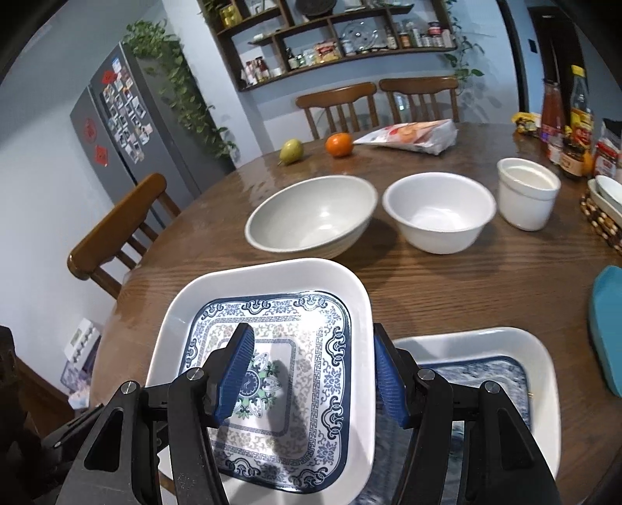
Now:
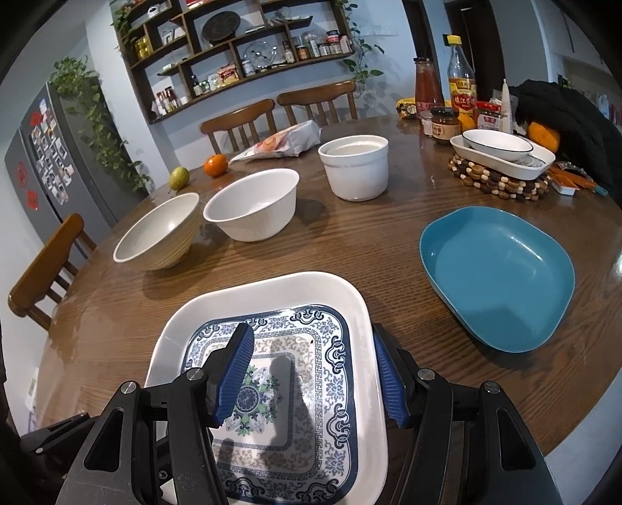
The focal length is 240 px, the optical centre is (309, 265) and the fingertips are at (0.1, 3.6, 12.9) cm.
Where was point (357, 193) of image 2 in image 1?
[527, 223]
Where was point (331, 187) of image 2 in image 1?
[505, 210]
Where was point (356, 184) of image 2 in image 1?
[531, 216]
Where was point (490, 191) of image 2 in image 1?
[613, 245]
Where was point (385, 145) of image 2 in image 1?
[557, 183]
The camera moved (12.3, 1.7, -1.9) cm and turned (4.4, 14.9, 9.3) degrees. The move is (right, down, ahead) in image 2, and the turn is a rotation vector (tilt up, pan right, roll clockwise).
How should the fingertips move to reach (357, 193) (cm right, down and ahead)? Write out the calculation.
In image 1: (527, 223)
Lens distortion: too large to triangulate
Depth by eye ≈ 25.5 cm
Right of the camera ≈ 5.4 cm
Down from the camera ≈ -8.0 cm
From the fingertips = (right, down, depth) - fingertips = (5.4, -8.0, 25.5) - (0.1, 3.6, 12.9) = (5.3, -11.6, 12.6) cm
If I closed now, would that point be between the fingertips? no
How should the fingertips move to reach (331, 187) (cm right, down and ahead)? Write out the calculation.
In image 1: (505, 210)
Lens distortion: too large to triangulate
Depth by eye ≈ 27.5 cm
Right of the camera ≈ 2.7 cm
Down from the camera ≈ -9.4 cm
From the fingertips = (right, down, depth) - fingertips = (2.7, -9.4, 27.5) - (0.1, 3.6, 12.9) = (2.6, -13.0, 14.6) cm
If I closed now, would that point be between the fingertips? no
